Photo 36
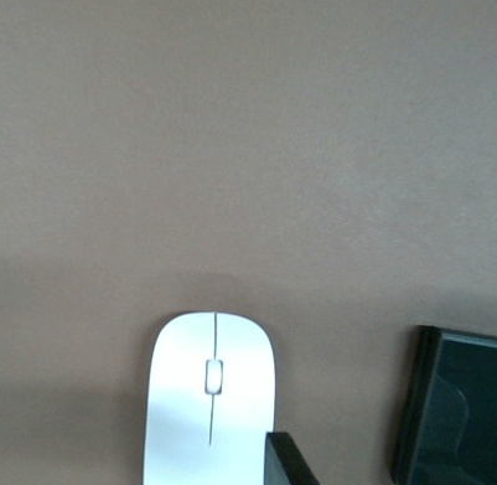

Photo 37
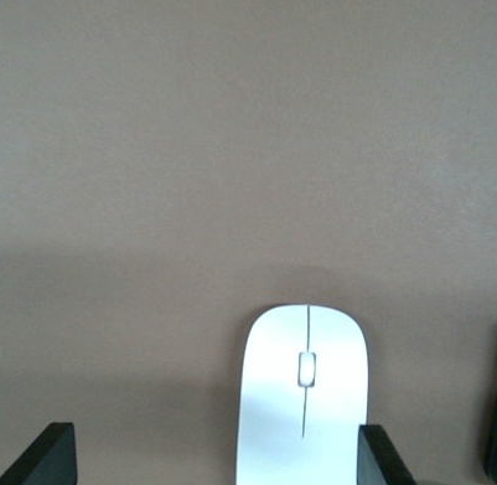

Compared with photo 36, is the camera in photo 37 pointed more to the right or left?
left
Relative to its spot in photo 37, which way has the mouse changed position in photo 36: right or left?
left
